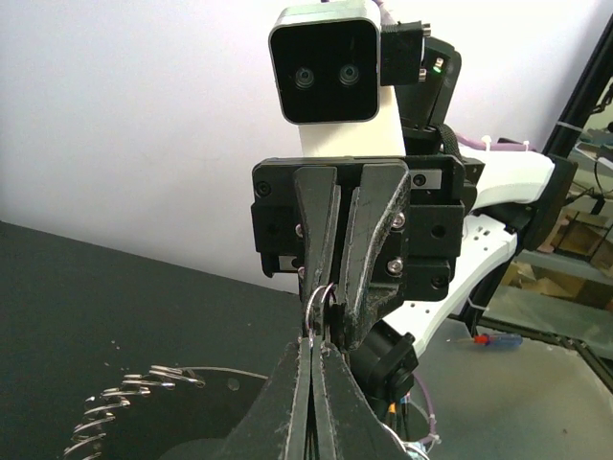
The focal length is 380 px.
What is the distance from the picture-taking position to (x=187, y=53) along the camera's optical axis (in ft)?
2.05

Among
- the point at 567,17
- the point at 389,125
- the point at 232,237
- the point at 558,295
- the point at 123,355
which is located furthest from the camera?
the point at 558,295

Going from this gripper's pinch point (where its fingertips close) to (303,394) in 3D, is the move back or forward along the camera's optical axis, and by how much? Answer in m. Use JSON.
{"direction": "back", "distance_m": 0.028}

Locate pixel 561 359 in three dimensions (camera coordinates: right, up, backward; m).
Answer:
(0.503, -0.253, -0.738)

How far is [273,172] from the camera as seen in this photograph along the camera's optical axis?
0.566ft

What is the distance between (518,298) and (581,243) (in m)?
0.60

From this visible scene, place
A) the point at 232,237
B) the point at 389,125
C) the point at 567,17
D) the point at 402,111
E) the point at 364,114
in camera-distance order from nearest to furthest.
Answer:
the point at 364,114 → the point at 389,125 → the point at 402,111 → the point at 567,17 → the point at 232,237

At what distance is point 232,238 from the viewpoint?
75.7cm

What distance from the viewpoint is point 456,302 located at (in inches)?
17.61

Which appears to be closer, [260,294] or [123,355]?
[123,355]

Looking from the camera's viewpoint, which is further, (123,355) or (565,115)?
(565,115)

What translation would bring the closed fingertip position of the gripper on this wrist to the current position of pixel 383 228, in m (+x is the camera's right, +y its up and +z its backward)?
(0.026, 0.034, -0.038)

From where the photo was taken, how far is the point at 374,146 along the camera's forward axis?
184 millimetres

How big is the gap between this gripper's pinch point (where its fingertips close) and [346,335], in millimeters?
16

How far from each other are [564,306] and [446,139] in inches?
114.89

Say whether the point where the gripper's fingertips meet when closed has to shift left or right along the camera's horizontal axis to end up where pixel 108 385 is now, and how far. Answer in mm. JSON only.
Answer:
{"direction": "left", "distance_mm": 243}

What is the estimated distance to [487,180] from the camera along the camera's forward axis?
1.183 feet

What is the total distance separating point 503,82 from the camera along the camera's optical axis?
0.61 metres

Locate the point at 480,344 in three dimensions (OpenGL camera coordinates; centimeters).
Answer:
(33.1, -21.5, -71.9)

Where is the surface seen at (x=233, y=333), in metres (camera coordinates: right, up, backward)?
(-0.117, -0.157, -0.589)

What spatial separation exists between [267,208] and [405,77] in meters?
0.09

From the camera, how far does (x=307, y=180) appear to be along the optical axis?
156 mm

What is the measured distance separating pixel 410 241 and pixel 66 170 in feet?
2.48

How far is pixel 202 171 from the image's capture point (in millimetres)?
704

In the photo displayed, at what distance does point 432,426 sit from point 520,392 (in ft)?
0.72

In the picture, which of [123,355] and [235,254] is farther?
[235,254]

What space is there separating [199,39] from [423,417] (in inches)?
26.65
